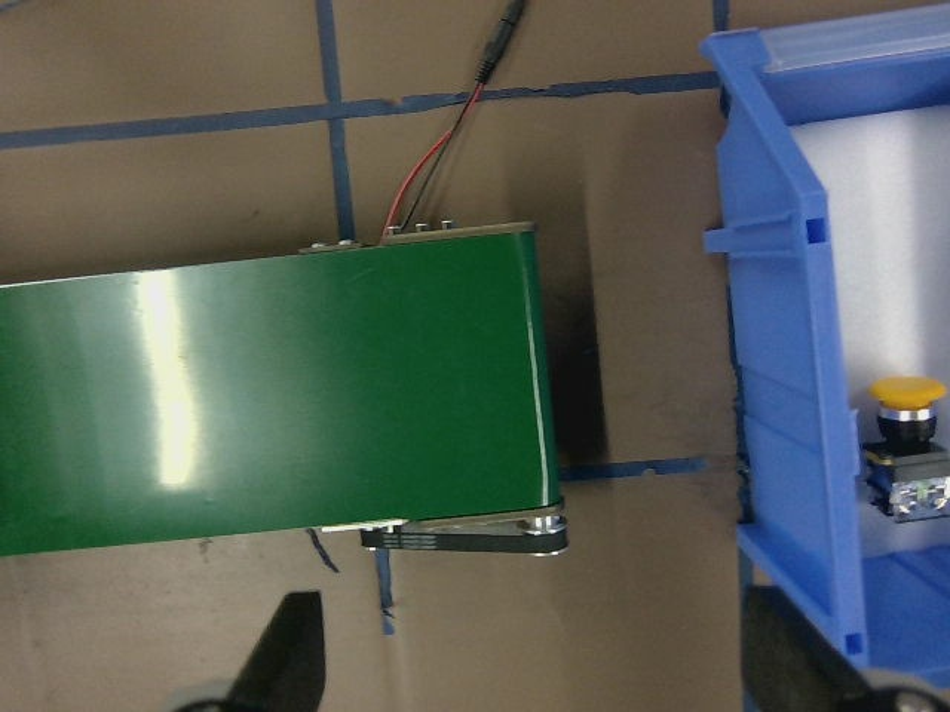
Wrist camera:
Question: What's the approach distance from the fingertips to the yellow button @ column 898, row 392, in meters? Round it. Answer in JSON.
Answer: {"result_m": 0.23}

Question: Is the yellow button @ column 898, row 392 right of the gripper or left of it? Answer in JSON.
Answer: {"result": "right"}

